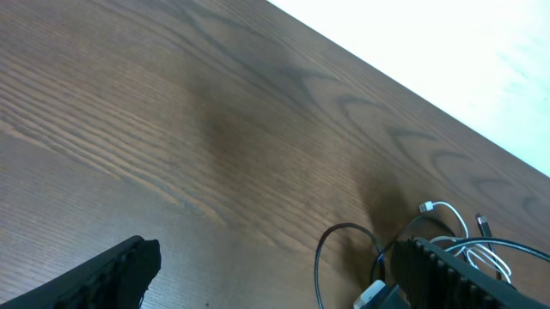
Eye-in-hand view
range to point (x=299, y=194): 0.40 meters
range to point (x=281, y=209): 0.39 meters
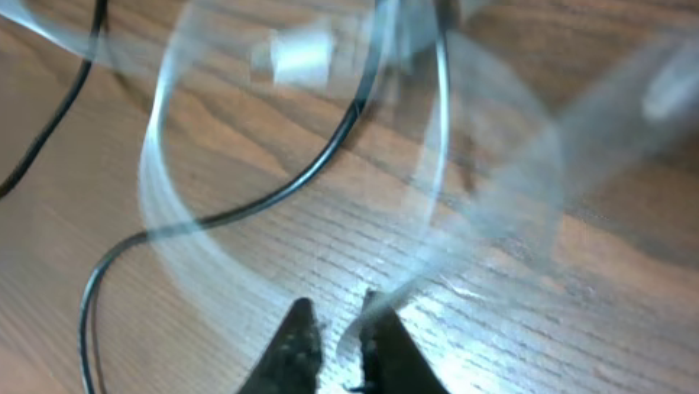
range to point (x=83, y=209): 0.26 meters
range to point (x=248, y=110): 0.21 meters
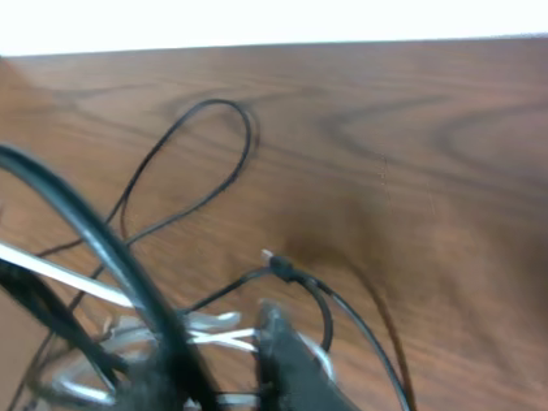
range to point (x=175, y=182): 0.42 meters
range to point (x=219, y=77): 0.48 meters
